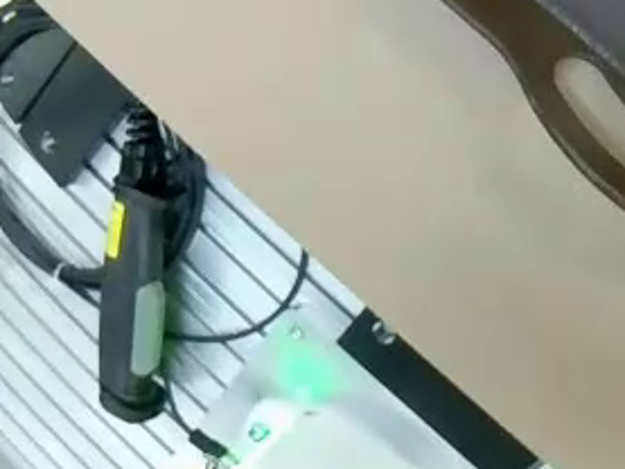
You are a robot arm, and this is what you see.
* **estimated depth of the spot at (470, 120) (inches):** 12.7
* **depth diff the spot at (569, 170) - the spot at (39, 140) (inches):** -11.3
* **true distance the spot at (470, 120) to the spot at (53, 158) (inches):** 14.8
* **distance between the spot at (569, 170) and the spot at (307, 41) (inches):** 4.8
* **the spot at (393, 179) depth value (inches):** 13.5
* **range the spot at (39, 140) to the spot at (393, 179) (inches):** 14.0
